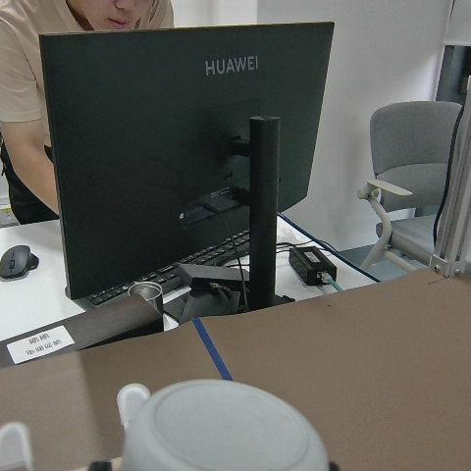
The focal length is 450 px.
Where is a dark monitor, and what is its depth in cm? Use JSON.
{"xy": [148, 107], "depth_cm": 54.1}
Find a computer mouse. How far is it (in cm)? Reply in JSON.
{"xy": [18, 260], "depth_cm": 92.6}
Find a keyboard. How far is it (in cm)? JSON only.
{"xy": [218, 254], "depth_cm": 91.4}
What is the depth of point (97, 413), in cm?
45.1
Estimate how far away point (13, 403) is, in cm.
46.8
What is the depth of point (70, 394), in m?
0.476
